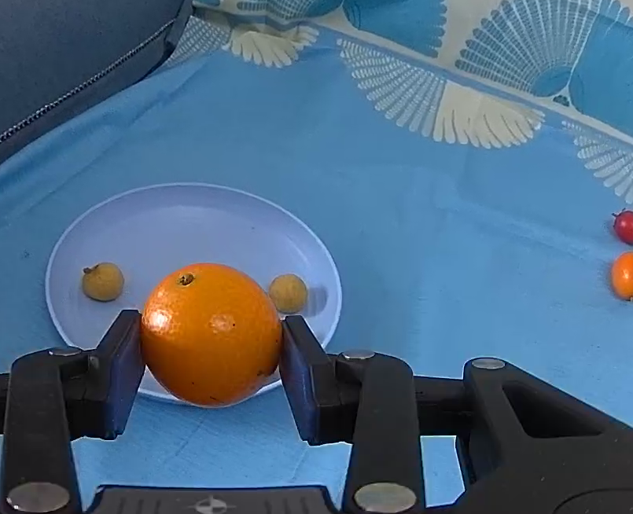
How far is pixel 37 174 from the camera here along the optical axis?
45.7cm

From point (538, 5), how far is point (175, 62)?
1.423 feet

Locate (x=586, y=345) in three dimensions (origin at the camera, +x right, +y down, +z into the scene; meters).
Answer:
(0.213, 0.073, 0.425)

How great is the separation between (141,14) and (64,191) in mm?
248

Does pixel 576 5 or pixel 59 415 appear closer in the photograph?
pixel 59 415

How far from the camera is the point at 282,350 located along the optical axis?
0.423 feet

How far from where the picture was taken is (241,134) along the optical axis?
55.0 centimetres

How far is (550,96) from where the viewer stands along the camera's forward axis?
668 millimetres

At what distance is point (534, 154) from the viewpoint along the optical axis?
604 mm

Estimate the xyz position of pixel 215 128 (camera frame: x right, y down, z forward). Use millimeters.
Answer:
(-95, -123, 549)

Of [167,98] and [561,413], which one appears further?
[167,98]

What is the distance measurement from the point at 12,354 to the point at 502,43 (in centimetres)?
61.2

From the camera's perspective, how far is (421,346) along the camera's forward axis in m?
0.405

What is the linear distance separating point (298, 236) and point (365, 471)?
1.211ft

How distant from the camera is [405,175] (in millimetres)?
544

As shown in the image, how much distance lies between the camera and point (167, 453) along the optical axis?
31.3 centimetres

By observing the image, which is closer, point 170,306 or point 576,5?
point 170,306

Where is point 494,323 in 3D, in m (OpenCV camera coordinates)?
(0.136, 0.052, 0.431)

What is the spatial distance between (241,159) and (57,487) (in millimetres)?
480

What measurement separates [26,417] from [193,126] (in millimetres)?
502

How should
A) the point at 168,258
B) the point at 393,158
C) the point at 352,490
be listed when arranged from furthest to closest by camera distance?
the point at 393,158
the point at 168,258
the point at 352,490

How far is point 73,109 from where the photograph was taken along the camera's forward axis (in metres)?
0.521

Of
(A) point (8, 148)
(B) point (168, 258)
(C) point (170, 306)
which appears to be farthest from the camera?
(A) point (8, 148)
